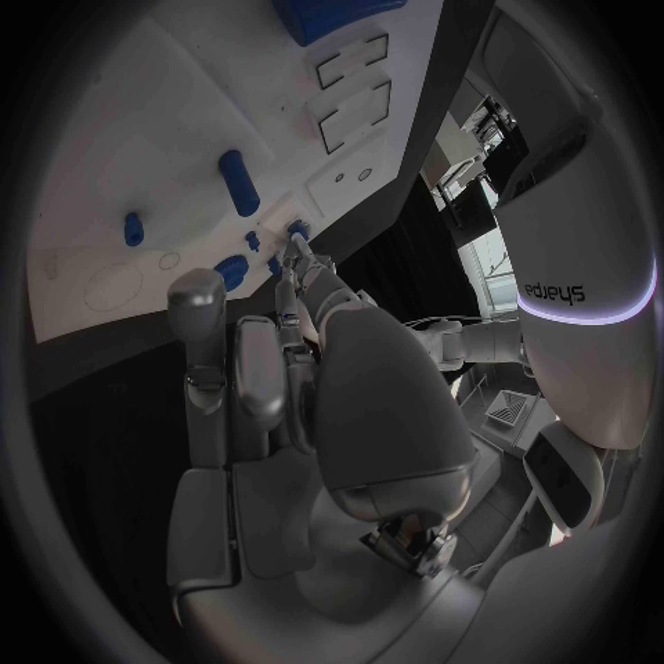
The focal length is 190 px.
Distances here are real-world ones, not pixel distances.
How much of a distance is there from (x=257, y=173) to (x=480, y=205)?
1654 mm

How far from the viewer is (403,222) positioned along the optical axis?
1.367 metres

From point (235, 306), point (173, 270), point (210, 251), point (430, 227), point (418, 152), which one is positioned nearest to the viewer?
point (173, 270)

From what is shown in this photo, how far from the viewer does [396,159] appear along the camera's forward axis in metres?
0.238

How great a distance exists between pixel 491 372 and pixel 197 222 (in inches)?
157.58

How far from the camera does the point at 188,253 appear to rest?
0.158 meters

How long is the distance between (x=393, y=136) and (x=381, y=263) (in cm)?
134.3

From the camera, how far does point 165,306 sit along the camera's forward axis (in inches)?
7.54

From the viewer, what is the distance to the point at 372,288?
1.450 meters

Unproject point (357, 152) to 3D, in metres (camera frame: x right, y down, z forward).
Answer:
(0.035, -0.164, 0.175)

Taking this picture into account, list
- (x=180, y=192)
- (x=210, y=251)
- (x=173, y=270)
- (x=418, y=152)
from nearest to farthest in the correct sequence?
(x=180, y=192) → (x=173, y=270) → (x=210, y=251) → (x=418, y=152)

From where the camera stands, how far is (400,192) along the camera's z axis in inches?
15.90

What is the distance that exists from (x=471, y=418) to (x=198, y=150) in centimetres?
342.0

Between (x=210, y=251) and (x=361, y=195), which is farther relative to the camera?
(x=361, y=195)

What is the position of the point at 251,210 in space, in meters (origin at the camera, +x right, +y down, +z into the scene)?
(-0.048, -0.060, 0.101)

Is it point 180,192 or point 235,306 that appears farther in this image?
point 235,306

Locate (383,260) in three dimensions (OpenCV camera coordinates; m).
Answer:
(0.466, -0.463, 1.446)

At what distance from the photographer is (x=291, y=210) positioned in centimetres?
21.1

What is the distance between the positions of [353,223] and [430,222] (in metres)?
1.294

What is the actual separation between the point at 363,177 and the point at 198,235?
226 millimetres

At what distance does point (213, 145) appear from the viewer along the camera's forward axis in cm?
7.8

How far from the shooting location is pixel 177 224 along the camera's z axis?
10.5cm

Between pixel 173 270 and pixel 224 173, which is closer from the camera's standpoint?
pixel 224 173
